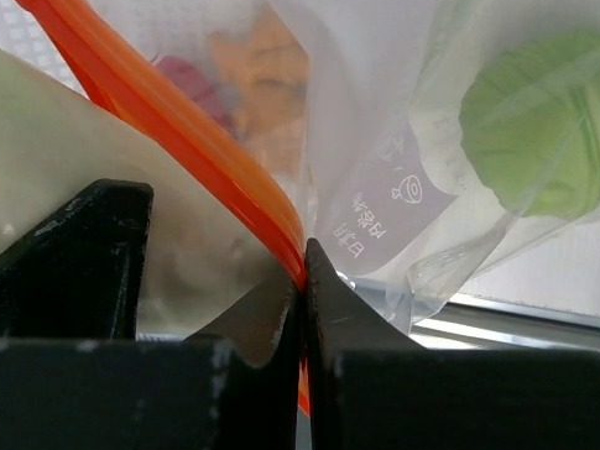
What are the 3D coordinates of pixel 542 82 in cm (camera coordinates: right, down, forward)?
(14.8, -8.8, 28.6)

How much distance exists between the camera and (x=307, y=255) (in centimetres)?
12.7

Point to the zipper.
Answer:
(137, 97)

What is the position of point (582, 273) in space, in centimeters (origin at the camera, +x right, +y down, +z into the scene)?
(20.3, 3.4, 34.1)

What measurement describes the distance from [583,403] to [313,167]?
31.9 cm

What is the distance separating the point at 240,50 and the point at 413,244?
194mm

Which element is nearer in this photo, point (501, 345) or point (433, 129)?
point (433, 129)

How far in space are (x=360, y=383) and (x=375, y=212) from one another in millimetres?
320

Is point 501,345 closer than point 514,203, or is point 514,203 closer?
point 514,203

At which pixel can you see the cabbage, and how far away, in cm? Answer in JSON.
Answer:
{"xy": [564, 120], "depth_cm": 28.7}

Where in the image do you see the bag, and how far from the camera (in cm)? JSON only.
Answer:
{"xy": [385, 33], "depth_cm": 31.0}

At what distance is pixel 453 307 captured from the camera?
0.398 m

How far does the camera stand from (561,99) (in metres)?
0.284

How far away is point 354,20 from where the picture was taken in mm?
311

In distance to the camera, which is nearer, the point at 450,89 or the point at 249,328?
the point at 249,328

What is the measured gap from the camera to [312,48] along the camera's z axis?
32.7 cm

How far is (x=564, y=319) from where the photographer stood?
0.362 m

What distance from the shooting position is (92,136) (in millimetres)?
121

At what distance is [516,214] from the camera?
33.1cm

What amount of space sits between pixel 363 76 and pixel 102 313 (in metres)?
0.263
